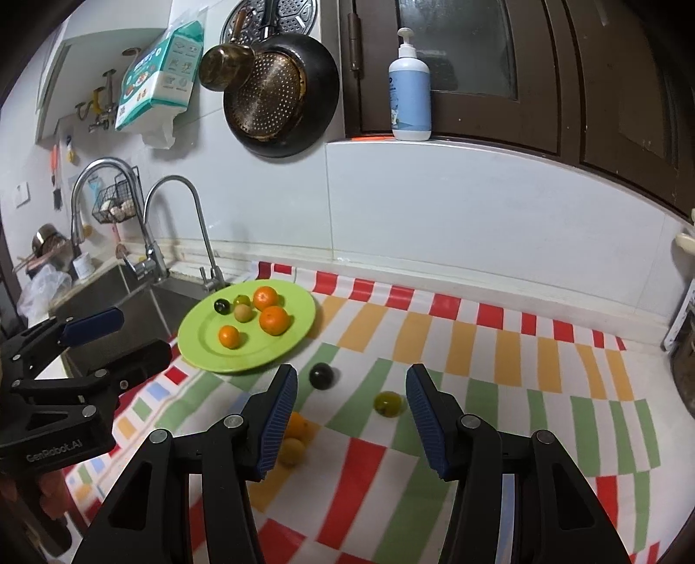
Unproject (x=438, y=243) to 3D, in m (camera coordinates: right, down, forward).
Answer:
(0.131, -0.084, 0.385)

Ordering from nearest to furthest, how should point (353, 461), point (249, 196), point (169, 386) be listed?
point (353, 461), point (169, 386), point (249, 196)

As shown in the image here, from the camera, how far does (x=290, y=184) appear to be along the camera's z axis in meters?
0.42

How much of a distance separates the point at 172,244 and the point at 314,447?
0.71 metres

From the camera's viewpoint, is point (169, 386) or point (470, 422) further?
point (169, 386)

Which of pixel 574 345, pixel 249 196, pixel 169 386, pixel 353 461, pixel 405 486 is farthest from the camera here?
pixel 249 196

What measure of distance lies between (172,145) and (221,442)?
69.7cm

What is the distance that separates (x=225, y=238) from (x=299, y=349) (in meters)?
0.37

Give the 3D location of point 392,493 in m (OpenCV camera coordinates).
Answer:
(0.035, 0.167, 0.183)

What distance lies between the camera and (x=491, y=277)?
37.5 centimetres

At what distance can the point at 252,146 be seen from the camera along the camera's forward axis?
1.245 feet

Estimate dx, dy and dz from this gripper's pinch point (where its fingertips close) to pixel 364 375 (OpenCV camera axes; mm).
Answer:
(13, 53, 174)

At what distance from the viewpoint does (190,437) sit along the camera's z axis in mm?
68

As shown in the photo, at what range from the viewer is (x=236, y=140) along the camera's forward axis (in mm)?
407

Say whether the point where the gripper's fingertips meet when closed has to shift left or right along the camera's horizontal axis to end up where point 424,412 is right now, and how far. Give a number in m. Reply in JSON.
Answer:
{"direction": "right", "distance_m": 0.026}

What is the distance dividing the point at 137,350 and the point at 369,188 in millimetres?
365

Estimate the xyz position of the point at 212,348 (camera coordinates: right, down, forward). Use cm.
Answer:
(-19.8, 7.0, 33.9)

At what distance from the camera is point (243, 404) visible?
26.7 cm

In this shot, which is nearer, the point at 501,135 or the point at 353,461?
the point at 353,461

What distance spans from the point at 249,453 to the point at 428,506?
0.19 metres

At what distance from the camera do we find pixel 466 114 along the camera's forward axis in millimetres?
315

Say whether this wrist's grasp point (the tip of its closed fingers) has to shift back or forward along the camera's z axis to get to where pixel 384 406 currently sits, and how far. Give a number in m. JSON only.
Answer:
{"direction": "forward", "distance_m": 0.116}

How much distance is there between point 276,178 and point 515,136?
409 mm

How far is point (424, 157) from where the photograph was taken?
325 millimetres

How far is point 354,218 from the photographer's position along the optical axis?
41.7 cm

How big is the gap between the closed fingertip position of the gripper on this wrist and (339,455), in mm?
142
